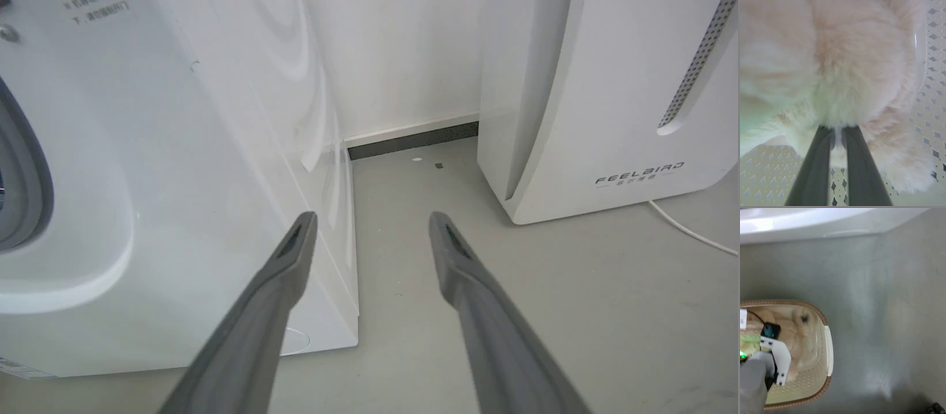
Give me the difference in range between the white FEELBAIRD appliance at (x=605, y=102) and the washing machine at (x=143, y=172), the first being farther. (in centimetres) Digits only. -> 15.8
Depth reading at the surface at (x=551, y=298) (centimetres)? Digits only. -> 42.8
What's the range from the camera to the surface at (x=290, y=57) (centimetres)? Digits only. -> 33.5
